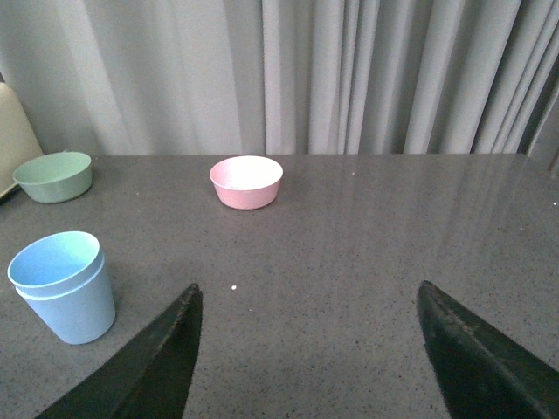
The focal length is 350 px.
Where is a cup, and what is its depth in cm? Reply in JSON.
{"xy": [80, 283], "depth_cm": 31.2}
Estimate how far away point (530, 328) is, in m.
0.368
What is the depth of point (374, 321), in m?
0.377
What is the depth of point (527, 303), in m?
0.397
